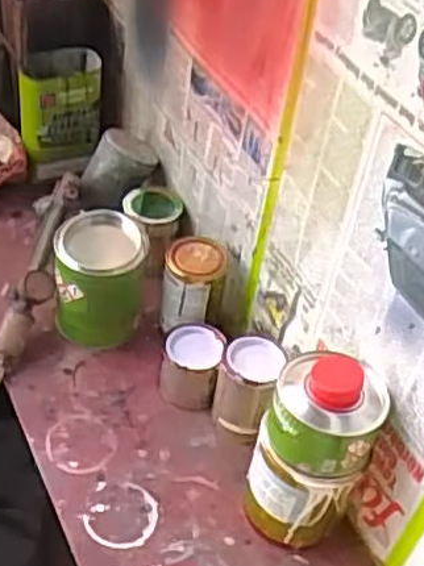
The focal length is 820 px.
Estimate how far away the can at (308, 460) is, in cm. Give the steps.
Opposite edges: (352, 356), (274, 543)
Physical span ≈ 19.5 cm
Span in pixels = √((352 - 274)² + (543 - 356)²) = 203 px
Depth = focal length × physical span / span in pixels = 820 × 19.5 / 203 = 78.8 cm
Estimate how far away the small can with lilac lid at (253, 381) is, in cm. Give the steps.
Opposite edges: (264, 337), (225, 431)
Physical span ≈ 11.2 cm
Span in pixels = √((264 - 225)² + (431 - 337)²) = 102 px
Depth = focal length × physical span / span in pixels = 820 × 11.2 / 102 = 90.0 cm
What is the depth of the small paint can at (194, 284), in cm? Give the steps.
Opposite edges: (198, 236), (189, 324)
Physical span ≈ 10.5 cm
Span in pixels = √((198 - 189)² + (324 - 236)²) = 88 px
Depth = focal length × physical span / span in pixels = 820 × 10.5 / 88 = 97.8 cm
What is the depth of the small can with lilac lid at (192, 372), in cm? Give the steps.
Opposite edges: (193, 324), (192, 410)
Physical span ≈ 10.0 cm
Span in pixels = √((193 - 192)² + (410 - 324)²) = 86 px
Depth = focal length × physical span / span in pixels = 820 × 10.0 / 86 = 95.3 cm
